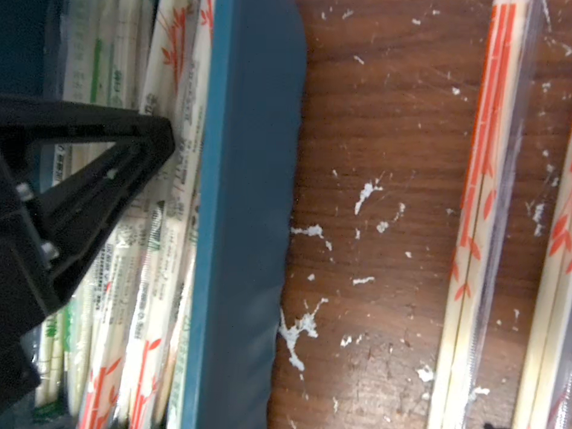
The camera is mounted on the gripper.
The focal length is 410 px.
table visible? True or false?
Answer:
true
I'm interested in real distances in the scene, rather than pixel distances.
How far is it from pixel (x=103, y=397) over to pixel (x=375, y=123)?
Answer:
approx. 7.0 in
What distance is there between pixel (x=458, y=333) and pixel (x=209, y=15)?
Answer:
approx. 6.2 in
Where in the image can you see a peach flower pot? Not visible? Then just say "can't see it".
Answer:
can't see it
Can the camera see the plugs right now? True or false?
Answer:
false
